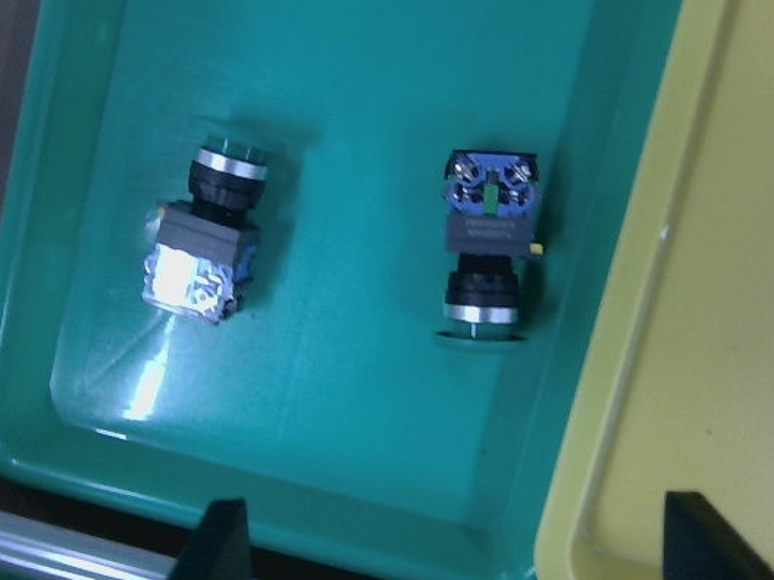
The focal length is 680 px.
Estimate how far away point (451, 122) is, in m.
0.28
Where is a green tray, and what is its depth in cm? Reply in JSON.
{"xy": [376, 43], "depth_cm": 28.1}
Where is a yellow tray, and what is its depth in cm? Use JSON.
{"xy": [723, 388], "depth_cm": 28.4}
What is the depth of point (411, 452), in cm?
29.7
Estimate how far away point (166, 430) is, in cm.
30.3
